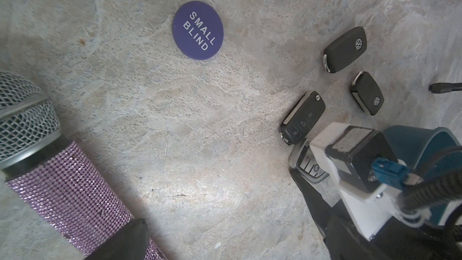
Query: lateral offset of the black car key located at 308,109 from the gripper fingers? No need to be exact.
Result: Something like 8 cm right.
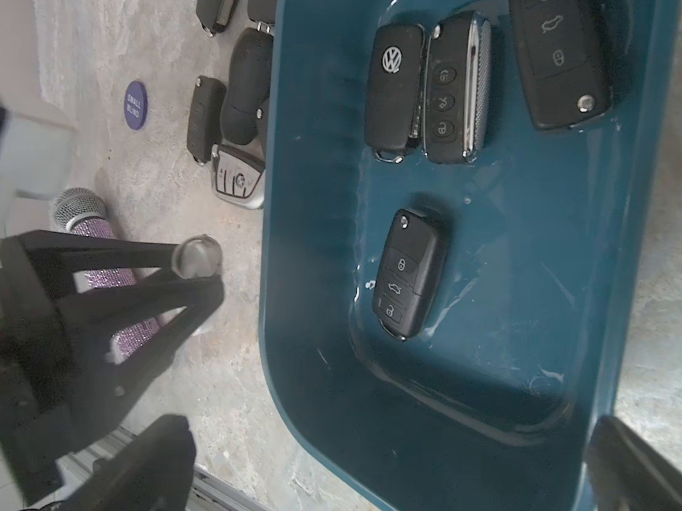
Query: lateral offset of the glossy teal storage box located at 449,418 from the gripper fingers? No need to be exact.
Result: Something like 3 cm right.
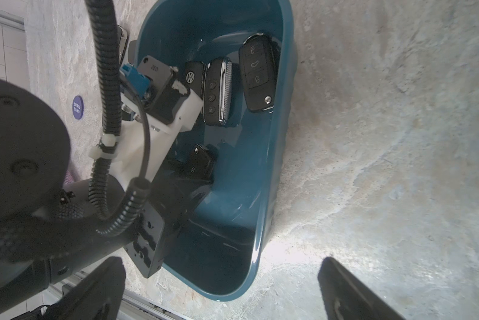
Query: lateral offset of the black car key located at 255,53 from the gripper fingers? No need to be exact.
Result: Something like 3 cm right.
